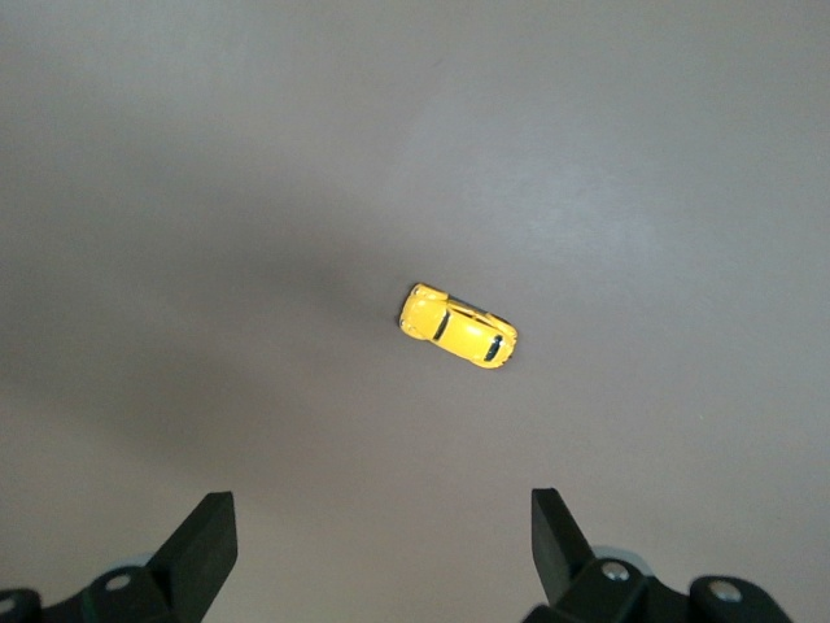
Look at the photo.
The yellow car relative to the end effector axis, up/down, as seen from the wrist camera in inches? 0.7 in up.
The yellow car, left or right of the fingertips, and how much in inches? 1.9 in to the right.
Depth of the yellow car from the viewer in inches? 16.6 in.
